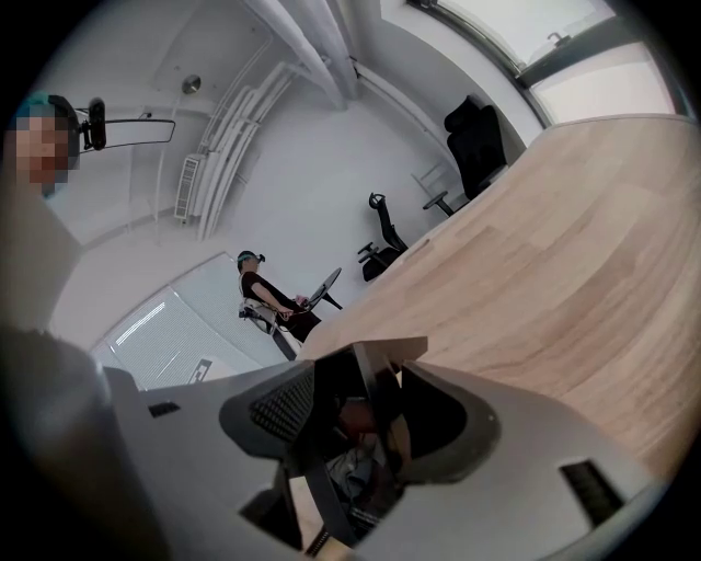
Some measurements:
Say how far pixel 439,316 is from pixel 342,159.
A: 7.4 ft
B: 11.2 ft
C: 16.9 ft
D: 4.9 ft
A
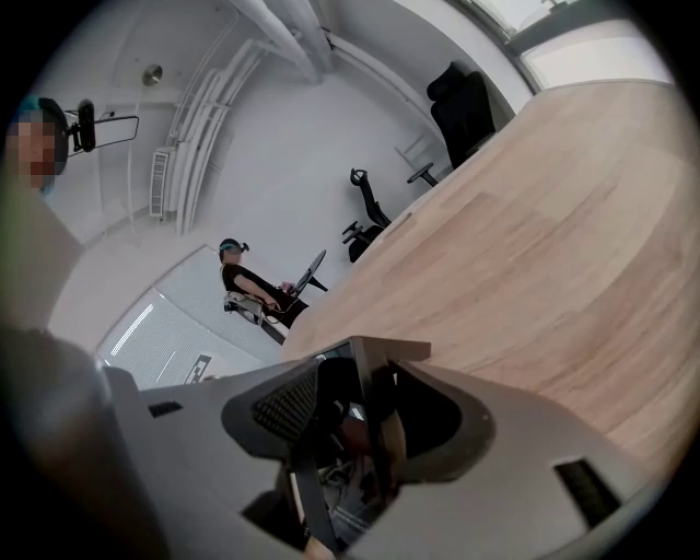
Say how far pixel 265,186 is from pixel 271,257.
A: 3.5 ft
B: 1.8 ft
A
